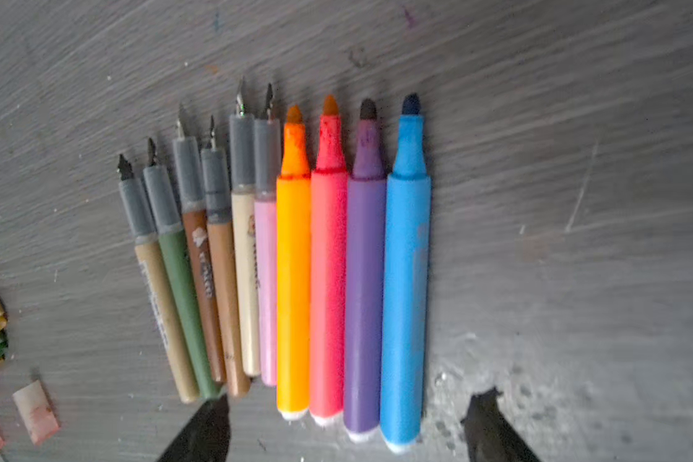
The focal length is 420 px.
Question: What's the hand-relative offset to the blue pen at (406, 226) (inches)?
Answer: right by 0.8 inches; up by 0.4 inches; forward by 2.3 inches

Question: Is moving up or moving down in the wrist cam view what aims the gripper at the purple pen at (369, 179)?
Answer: up

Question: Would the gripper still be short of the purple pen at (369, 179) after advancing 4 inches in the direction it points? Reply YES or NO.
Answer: NO

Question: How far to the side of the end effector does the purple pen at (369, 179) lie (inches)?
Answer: right by 0.3 inches

